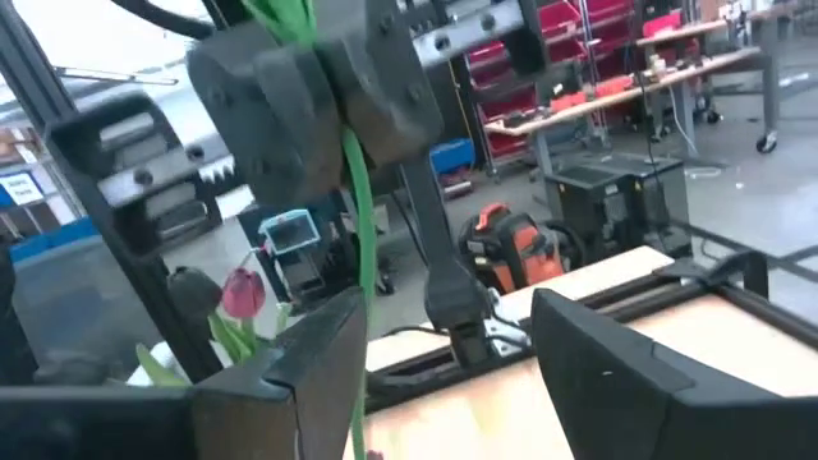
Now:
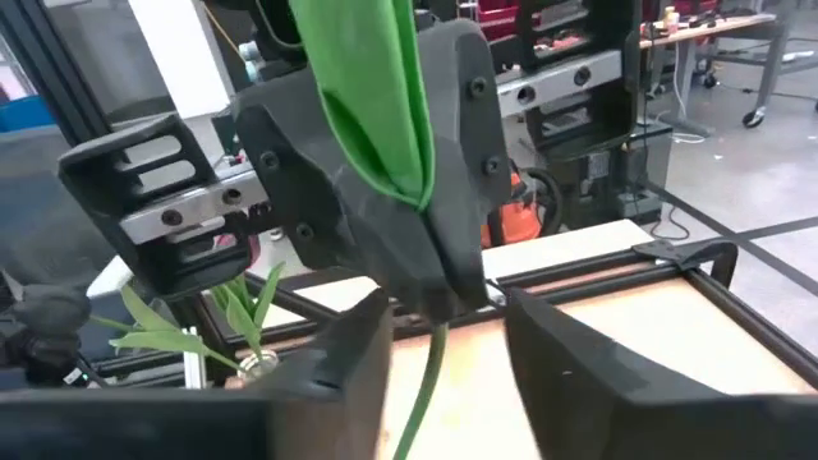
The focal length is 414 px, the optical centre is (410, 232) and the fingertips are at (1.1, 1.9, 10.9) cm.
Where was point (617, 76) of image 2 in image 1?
[521, 24]
